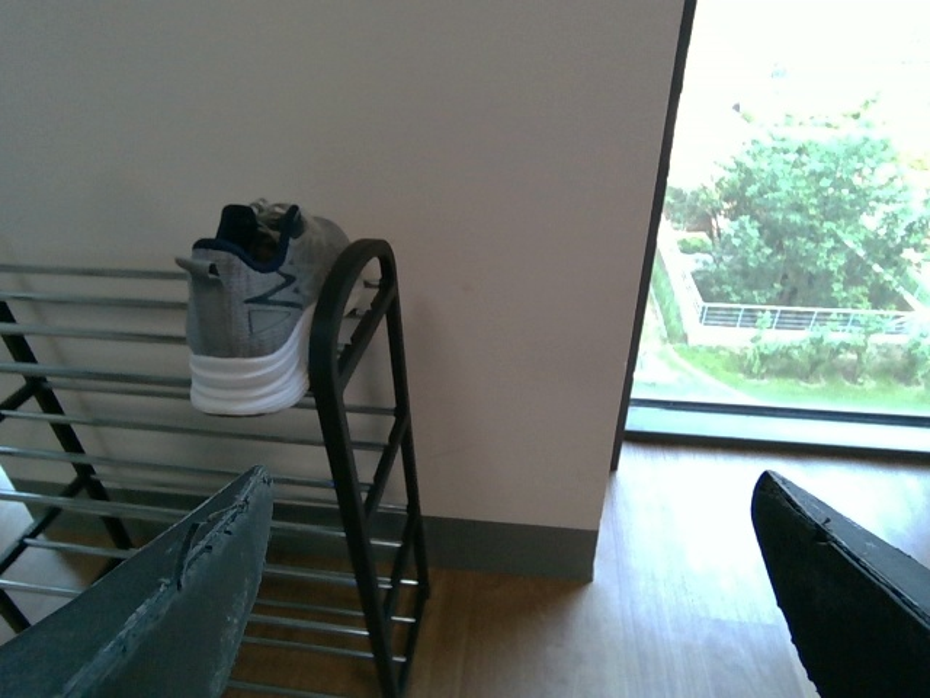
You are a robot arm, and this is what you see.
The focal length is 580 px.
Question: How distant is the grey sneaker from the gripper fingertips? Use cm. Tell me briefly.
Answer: Close to 32.5 centimetres.

